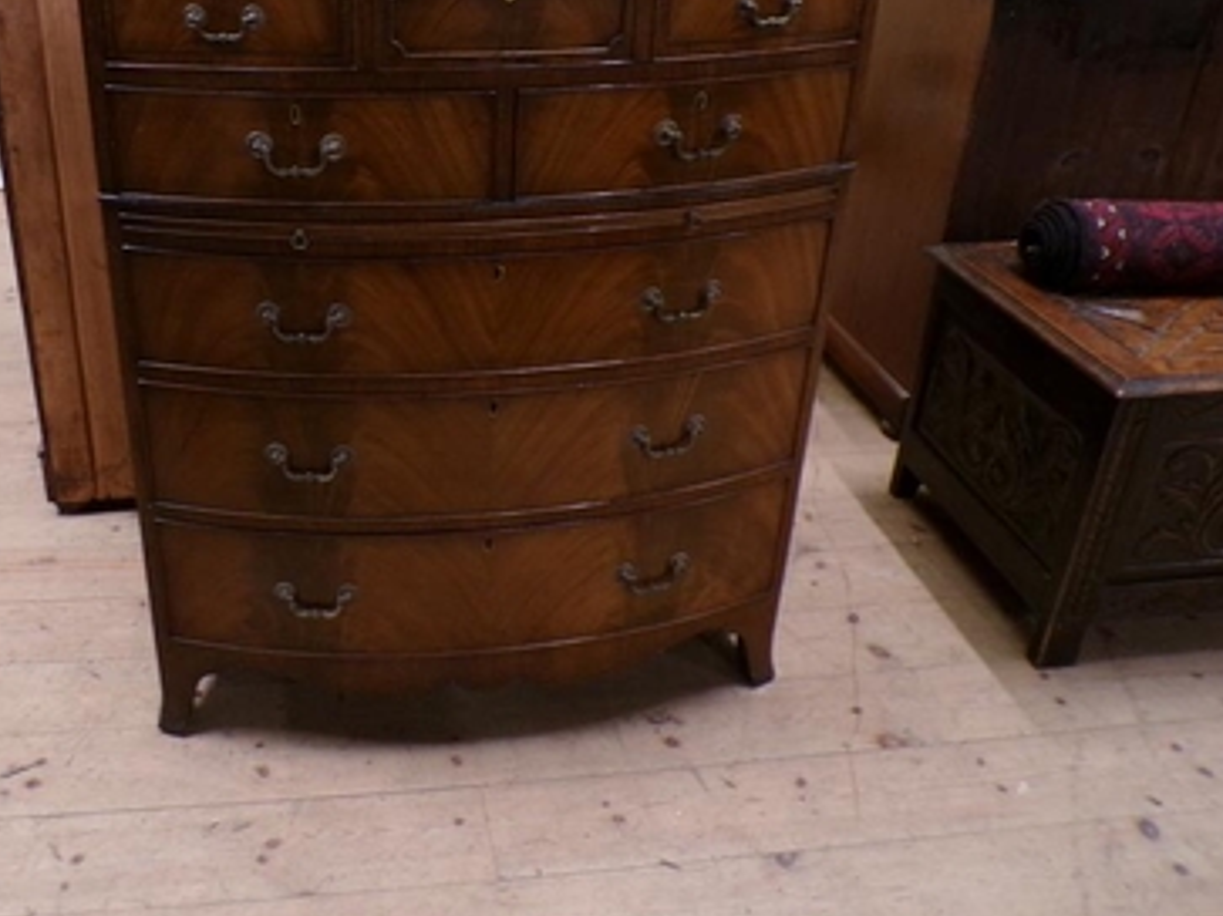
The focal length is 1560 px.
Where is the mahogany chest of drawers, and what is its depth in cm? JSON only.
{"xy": [469, 271], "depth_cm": 180.9}
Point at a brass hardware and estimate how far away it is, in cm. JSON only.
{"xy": [318, 170], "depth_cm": 176.1}
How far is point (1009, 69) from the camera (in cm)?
250.8
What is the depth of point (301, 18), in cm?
170.6
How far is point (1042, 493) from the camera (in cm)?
225.2
